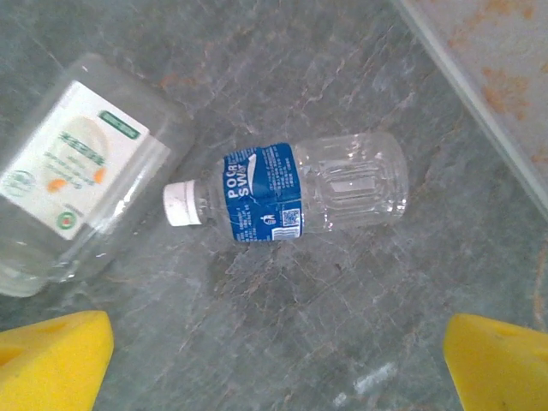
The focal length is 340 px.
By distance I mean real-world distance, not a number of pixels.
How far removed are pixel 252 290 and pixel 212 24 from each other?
0.737 feet

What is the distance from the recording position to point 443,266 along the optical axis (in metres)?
0.27

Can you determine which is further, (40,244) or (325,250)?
(325,250)

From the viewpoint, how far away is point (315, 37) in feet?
0.94

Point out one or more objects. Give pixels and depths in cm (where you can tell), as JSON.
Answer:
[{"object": "wider white-labelled bottle", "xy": [77, 171], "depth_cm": 21.3}, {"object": "metal rail", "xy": [467, 81]}, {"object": "blue-labelled bottle", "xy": [300, 193], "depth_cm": 21.0}]

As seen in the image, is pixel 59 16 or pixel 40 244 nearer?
pixel 40 244

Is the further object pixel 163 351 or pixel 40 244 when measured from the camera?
pixel 163 351

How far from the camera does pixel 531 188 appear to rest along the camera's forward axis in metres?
0.28

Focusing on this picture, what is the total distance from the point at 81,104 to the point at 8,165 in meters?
0.06

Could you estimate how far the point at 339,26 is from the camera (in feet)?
0.95

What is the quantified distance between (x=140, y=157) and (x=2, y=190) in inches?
3.46

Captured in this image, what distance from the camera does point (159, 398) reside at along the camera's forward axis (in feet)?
0.82

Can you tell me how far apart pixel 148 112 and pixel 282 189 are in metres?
0.10

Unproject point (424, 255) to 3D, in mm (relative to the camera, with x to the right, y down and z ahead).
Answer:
(120, 43, 272)

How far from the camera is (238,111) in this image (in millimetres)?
276

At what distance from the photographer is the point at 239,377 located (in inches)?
10.02

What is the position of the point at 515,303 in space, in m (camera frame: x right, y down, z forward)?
(0.196, 0.083, 0.272)

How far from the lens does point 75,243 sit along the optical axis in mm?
210
